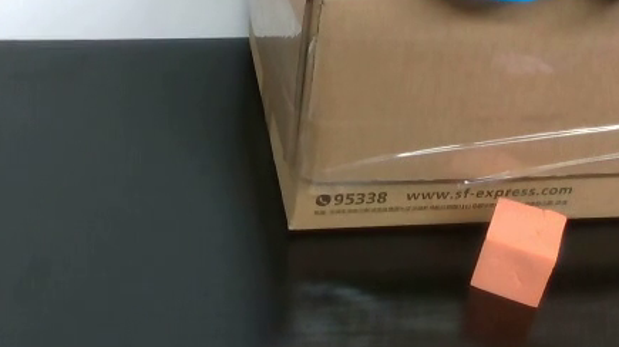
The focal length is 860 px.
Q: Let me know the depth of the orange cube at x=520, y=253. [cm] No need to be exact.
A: Close to 45 centimetres.
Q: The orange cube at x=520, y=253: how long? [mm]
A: Roughly 50 millimetres at its longest.
